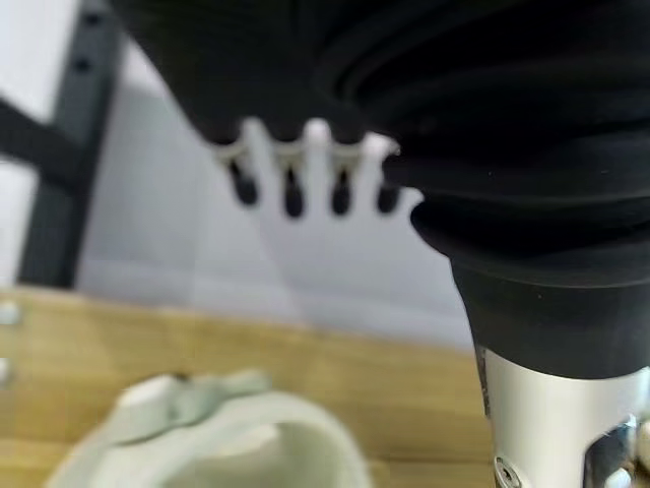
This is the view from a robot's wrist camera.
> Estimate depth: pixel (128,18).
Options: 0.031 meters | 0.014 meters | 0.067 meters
0.067 meters
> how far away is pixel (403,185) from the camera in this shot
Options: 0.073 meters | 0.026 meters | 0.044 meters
0.073 meters
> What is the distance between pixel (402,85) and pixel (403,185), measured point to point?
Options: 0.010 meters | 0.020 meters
0.020 meters
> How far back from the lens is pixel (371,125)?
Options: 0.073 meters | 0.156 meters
0.073 meters
